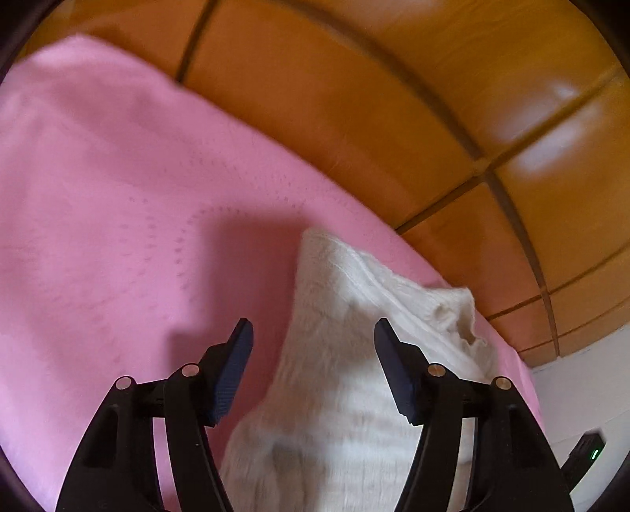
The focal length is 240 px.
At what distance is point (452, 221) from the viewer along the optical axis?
0.289 metres

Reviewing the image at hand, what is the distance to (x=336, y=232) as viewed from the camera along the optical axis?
0.770ft

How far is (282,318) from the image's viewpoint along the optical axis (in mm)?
162

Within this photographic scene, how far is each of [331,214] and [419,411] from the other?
20.3 centimetres

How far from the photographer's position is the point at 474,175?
8.99 inches

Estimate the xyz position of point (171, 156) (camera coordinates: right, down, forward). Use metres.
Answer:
(-0.115, -0.086, 0.157)

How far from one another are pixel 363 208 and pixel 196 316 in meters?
0.225

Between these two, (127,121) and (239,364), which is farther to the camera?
(127,121)

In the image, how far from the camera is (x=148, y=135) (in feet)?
0.491

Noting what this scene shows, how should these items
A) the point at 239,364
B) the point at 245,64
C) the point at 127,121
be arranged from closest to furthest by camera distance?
the point at 239,364
the point at 127,121
the point at 245,64

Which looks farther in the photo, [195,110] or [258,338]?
[195,110]

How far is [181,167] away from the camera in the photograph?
15.9 cm

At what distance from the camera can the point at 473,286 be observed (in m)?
0.381

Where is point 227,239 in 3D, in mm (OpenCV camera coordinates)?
(-60, -16, 160)

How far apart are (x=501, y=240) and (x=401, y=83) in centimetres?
26.7

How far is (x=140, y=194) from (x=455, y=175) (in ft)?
1.018

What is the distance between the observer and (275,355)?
147 mm

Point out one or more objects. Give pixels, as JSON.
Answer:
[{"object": "green indicator light", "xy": [593, 453]}]
